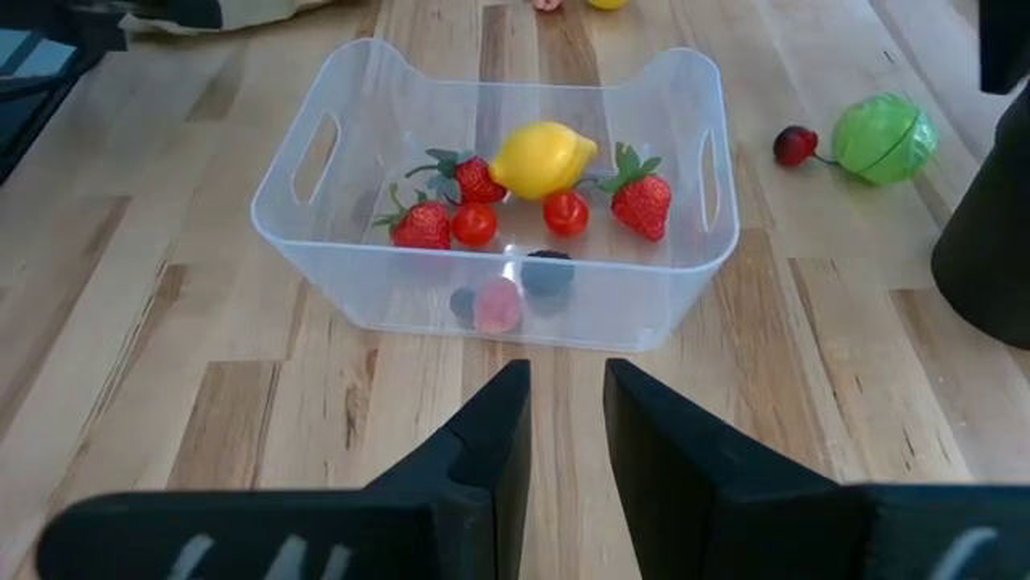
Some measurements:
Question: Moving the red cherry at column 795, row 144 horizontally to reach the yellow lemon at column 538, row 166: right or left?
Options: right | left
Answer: left

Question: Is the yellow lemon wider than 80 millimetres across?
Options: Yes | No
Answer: No

